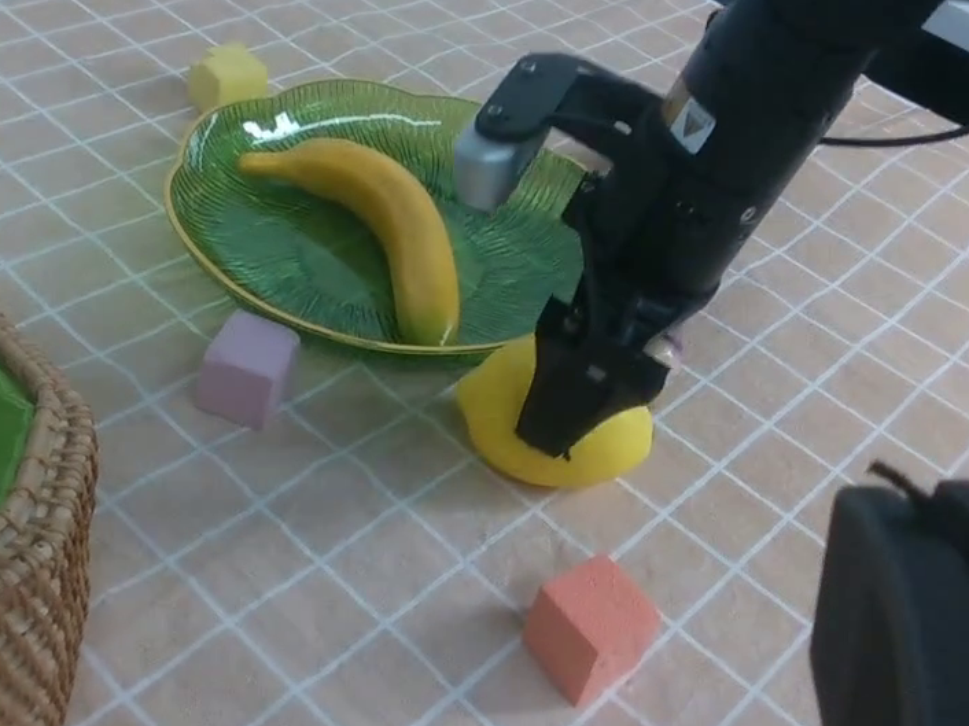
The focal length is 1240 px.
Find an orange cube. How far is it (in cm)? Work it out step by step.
Position in the image: (594, 615)
Opposite edges: (540, 664), (640, 589)
Size in pixels = sqrt((640 - 540)^2 + (664 - 589)^2) = 125 px
Physical size: about 5.2 cm
Distance from the camera = focal length * physical size / size in pixels = 1240 * 5.2 / 125 = 51.6 cm
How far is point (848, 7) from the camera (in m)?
0.403
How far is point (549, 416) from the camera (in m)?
0.510
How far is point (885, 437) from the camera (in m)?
0.670
